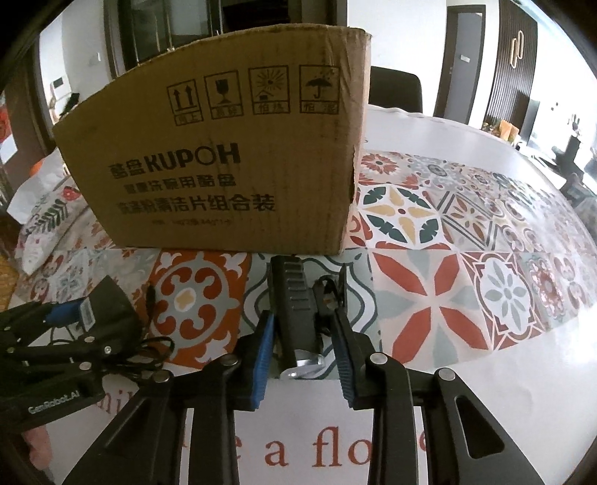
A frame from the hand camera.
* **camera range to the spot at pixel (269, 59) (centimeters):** 6.8
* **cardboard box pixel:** (224, 160)
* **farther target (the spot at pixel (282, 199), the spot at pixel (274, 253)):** spot at pixel (274, 253)
